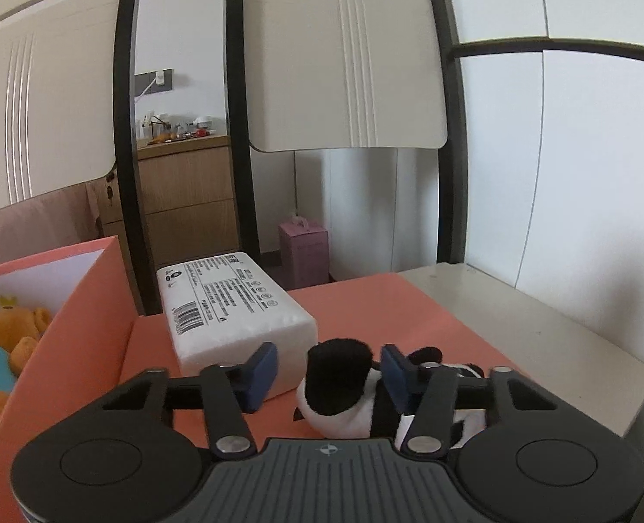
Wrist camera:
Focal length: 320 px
Of the panda at 345,390 and point 82,212, the one sitting further away is point 82,212.
Checking point 510,251 against point 339,222, the one with less depth is point 510,251.
The Euclidean distance from point 510,251 to the panda at 345,390 measures 37.9 centimetres.
Between point 377,482 and point 533,195, the lens is nearest to point 377,482.
Straight-line distance, point 339,222 to point 377,482: 96.0 centimetres.
